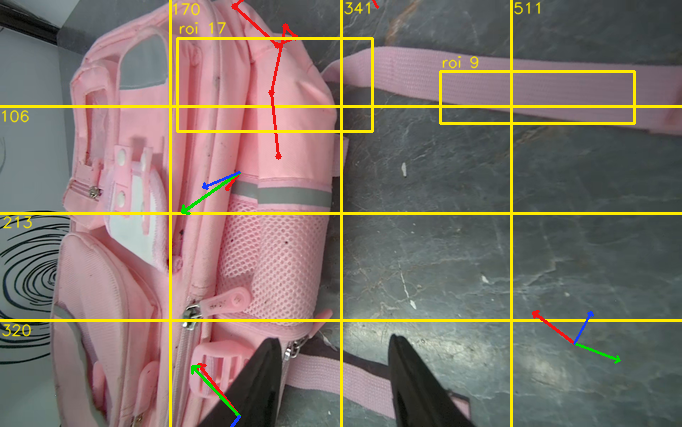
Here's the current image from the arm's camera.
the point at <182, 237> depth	16.1 centimetres
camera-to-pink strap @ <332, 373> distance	20.7 centimetres
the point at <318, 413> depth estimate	21.7 centimetres
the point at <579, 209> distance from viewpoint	12.3 centimetres
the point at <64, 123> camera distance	58.4 centimetres
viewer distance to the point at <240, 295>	14.6 centimetres
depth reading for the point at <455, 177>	15.1 centimetres
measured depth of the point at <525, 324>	13.7 centimetres
